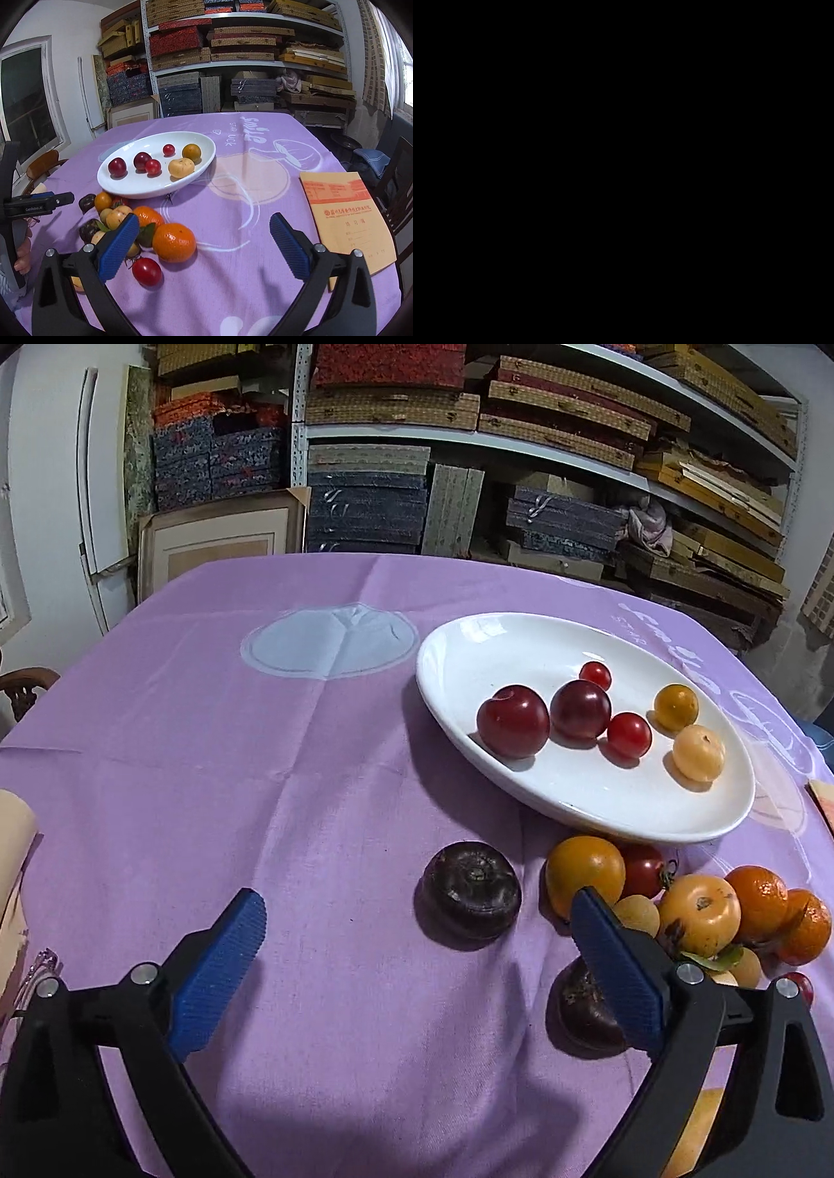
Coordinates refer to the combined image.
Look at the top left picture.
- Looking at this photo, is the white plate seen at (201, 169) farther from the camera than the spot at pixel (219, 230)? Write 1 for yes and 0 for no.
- 1
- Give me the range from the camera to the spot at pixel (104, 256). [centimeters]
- About 6.0cm
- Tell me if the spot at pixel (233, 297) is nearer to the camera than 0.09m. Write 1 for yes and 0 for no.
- 0
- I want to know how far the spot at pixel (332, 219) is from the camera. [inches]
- About 6.5in
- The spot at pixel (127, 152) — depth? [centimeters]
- About 38.0cm
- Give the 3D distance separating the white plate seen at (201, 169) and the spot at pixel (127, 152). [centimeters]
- About 24.1cm
